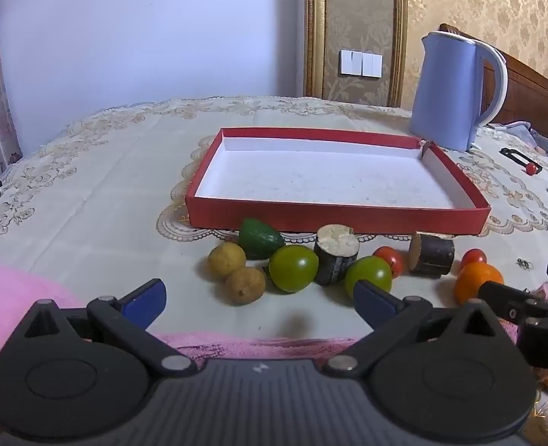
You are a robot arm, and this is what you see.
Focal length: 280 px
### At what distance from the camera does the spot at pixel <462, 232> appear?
252 mm

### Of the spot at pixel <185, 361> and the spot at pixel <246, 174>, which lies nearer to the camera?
the spot at pixel <185, 361>

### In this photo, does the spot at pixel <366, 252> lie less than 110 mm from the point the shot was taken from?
no

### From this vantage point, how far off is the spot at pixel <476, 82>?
389 mm

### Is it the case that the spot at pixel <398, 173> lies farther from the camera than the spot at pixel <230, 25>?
no

